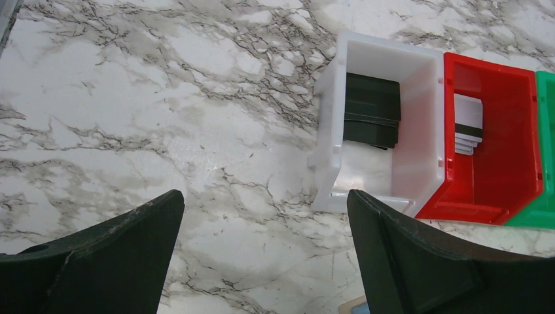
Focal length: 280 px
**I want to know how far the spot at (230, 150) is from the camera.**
32.1 cm

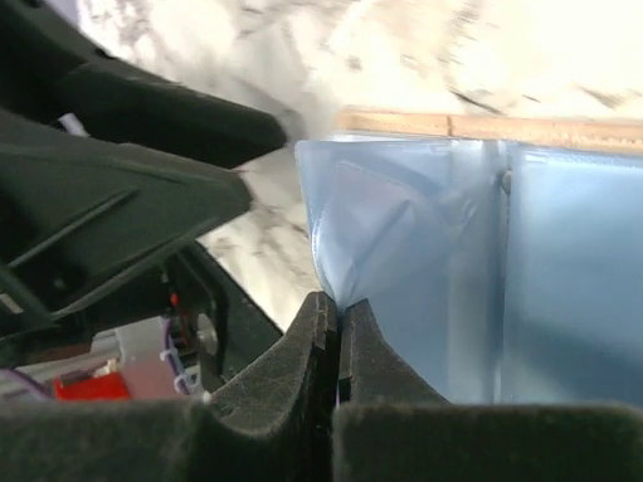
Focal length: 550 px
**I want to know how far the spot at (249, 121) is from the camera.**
21.4 cm

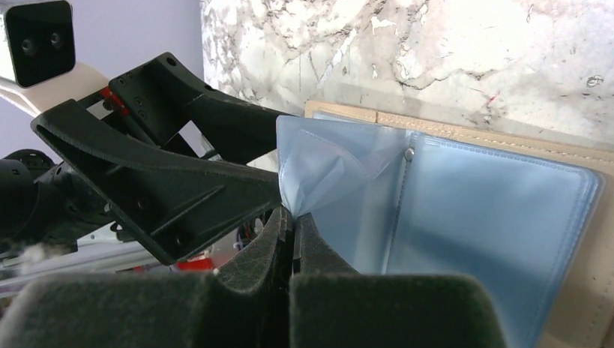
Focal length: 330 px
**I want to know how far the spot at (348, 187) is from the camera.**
14.3 cm

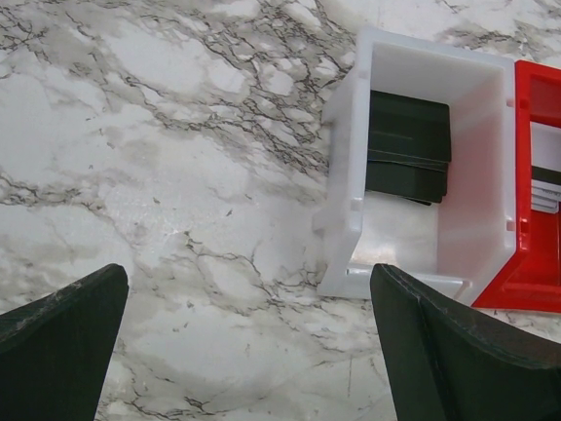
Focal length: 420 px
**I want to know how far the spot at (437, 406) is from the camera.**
9.4 cm

